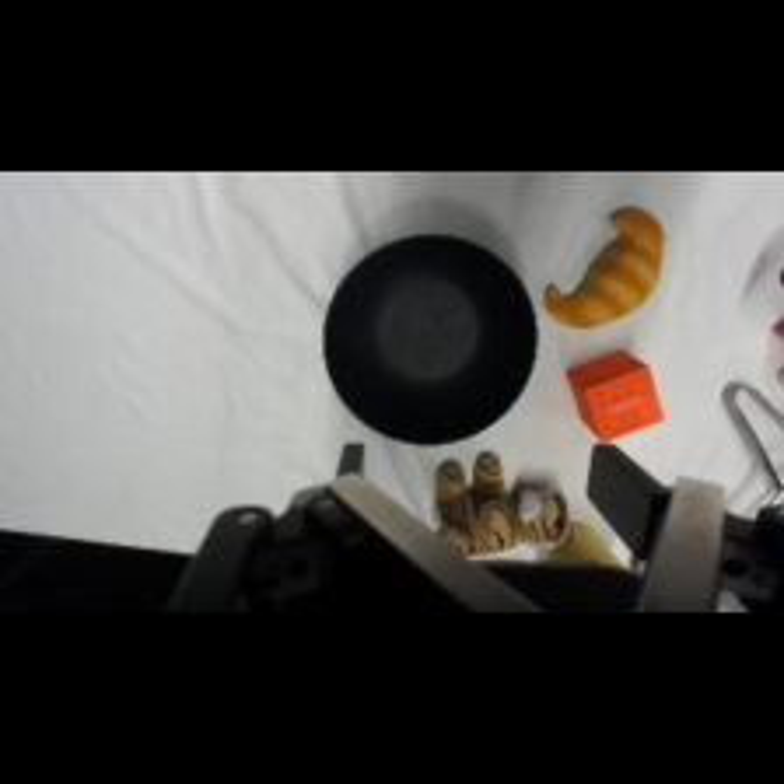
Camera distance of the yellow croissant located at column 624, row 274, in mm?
355 mm

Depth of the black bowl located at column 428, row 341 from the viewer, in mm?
402 mm

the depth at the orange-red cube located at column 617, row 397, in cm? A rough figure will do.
37 cm

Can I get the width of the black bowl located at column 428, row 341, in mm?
175 mm

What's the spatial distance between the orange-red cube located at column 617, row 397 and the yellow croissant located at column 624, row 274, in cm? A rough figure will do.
10 cm

